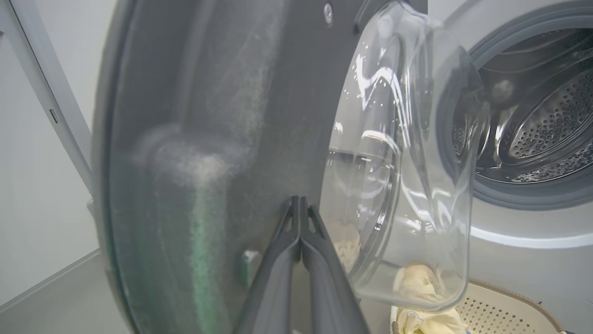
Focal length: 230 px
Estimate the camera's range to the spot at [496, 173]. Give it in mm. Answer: 431 mm.
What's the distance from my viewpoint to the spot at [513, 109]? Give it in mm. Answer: 390 mm.
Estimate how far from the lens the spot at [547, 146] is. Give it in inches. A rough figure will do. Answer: 15 in.
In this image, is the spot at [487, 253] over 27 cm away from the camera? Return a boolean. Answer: True
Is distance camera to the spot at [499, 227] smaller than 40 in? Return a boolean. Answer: True
